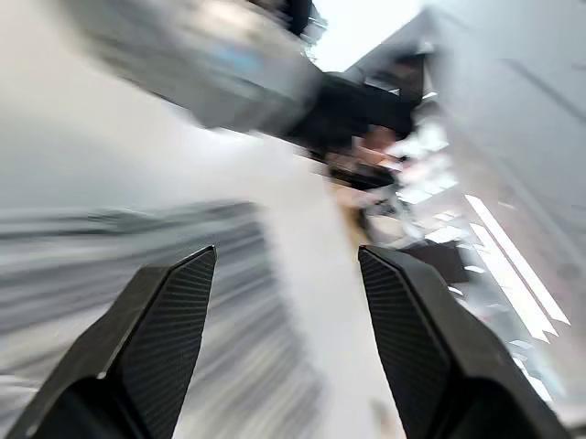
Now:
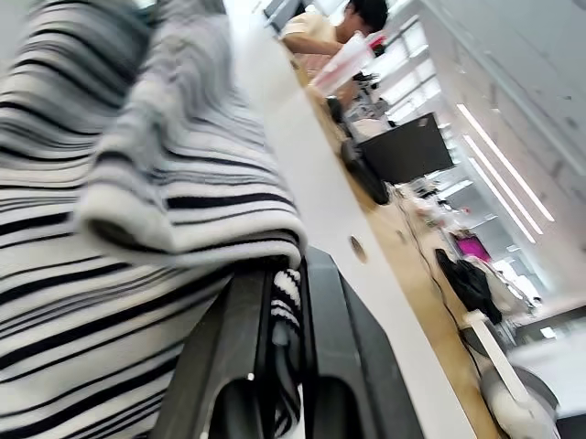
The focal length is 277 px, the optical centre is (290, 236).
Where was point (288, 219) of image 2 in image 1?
moved
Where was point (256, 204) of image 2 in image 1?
moved
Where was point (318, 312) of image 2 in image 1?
moved
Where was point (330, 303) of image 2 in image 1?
moved
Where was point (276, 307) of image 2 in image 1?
moved
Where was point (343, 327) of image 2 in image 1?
moved
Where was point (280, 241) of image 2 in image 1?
moved
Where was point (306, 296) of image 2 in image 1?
on the gripper
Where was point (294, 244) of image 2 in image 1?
moved
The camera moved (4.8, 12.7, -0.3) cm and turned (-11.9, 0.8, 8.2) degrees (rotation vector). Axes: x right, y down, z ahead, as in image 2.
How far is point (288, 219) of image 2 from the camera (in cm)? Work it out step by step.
Match in image 1: it moved, so can't triangulate
Depth by eye ≈ 7.7 cm
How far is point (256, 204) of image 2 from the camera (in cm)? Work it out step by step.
Match in image 1: it moved, so can't triangulate
Depth by eye ≈ 7.8 cm
